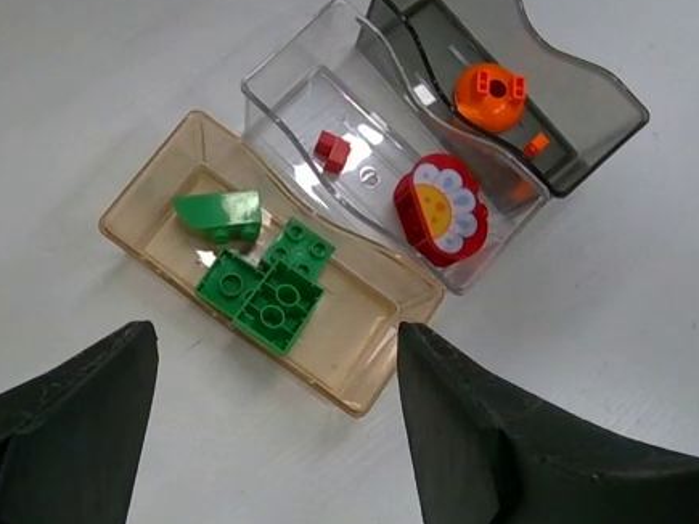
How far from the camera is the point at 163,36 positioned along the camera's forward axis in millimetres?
390

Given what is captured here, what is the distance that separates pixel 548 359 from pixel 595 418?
46 millimetres

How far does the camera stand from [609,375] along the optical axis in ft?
1.33

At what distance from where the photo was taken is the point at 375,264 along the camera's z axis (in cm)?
36.6

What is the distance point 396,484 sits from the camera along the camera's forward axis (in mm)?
364

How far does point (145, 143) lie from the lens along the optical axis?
374 millimetres

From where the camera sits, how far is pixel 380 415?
1.215 ft

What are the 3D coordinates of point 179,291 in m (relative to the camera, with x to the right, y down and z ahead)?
(-0.100, 0.017, 0.360)

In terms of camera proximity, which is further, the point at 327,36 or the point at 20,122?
the point at 327,36

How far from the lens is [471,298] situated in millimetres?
396

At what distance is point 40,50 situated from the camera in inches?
14.64

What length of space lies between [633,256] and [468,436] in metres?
0.38

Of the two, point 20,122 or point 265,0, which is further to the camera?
point 265,0

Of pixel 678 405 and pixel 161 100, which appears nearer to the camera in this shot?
pixel 161 100

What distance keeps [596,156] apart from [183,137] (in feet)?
0.76

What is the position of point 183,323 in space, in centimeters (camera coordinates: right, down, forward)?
(-9.6, 3.6, 35.8)

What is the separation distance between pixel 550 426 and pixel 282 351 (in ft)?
0.78

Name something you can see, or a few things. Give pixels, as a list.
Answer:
- clear bin (277, 90)
